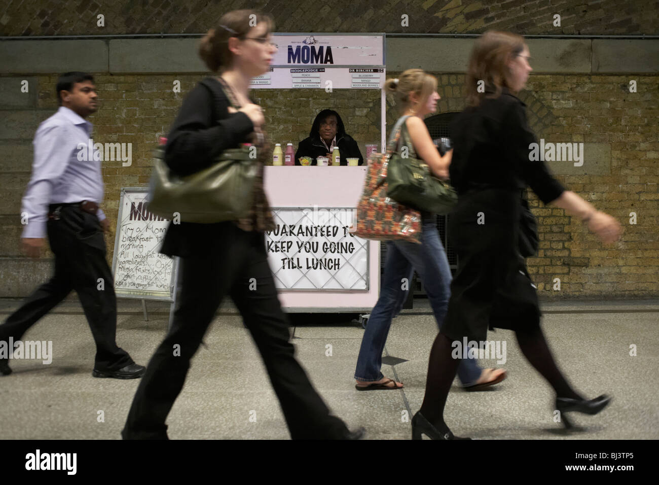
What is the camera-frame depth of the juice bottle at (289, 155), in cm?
617.2
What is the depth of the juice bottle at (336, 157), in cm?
613.7
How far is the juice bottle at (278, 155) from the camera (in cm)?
610.2
